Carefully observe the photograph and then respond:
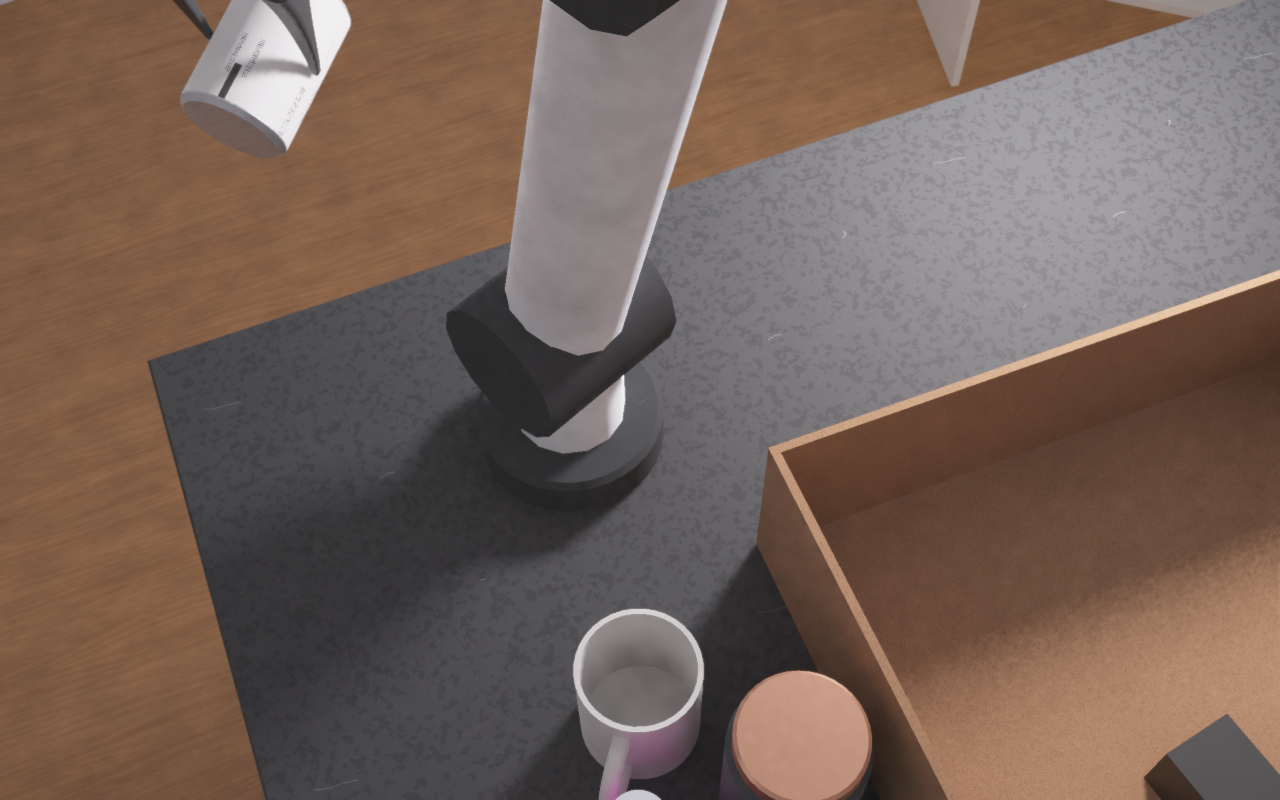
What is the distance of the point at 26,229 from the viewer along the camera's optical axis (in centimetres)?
225.4

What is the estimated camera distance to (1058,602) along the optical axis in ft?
2.786

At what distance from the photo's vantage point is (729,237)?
101.3 cm

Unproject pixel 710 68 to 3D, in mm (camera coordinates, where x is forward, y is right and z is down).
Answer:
(2432, 125, -588)

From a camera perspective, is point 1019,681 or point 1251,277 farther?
point 1251,277

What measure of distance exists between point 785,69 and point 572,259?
185.4 centimetres

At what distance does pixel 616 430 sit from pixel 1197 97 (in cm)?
56.0

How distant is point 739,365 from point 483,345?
0.753 ft

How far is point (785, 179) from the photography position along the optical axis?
1.042m

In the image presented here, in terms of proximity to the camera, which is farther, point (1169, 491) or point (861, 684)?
point (1169, 491)

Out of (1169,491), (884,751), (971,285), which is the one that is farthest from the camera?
(971,285)

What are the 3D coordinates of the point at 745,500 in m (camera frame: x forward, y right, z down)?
(0.894, 0.069, 0.065)

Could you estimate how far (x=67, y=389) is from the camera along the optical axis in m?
2.083

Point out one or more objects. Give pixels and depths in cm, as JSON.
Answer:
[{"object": "jar", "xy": [797, 742], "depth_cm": 69.1}, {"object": "mug", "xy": [638, 691], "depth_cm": 82.1}]

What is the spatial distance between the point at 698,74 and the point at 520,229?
161 millimetres

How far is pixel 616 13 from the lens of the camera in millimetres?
467

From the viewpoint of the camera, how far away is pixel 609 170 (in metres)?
0.597

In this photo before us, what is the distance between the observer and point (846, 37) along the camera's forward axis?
247.0 centimetres
